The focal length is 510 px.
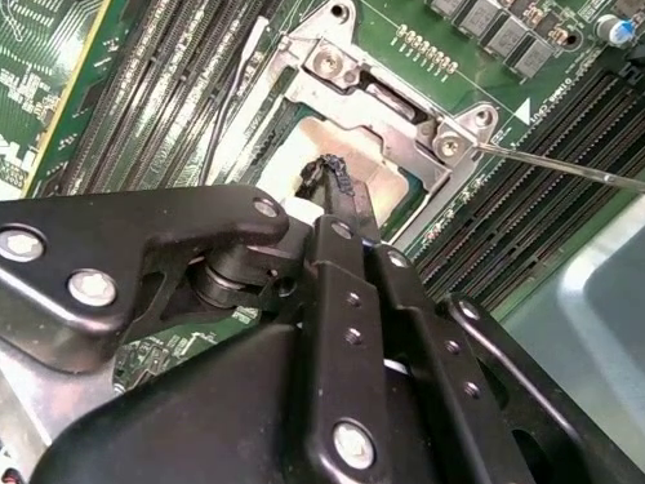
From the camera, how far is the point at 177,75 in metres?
0.156

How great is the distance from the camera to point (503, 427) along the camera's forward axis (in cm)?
8.5

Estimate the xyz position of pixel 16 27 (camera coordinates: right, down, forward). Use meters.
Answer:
(-0.094, -0.066, 0.150)

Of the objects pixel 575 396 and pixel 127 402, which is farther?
pixel 575 396

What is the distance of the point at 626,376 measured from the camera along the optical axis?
157 millimetres

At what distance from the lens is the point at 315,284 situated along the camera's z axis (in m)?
0.098

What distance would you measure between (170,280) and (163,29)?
3.45 inches

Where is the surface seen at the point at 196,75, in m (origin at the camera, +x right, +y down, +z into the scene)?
(-0.039, -0.052, 0.156)

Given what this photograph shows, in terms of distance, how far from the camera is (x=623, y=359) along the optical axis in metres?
0.160

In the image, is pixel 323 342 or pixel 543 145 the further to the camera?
pixel 543 145

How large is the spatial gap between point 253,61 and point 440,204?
0.079m

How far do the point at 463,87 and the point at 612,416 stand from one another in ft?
0.353

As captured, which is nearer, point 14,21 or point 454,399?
point 454,399

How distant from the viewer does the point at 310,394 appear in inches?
2.75

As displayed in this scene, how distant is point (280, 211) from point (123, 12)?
0.068 metres

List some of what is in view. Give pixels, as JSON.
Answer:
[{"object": "thin wire lever", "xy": [583, 171]}]

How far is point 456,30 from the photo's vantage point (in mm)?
153

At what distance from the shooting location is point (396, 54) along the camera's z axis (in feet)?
0.513
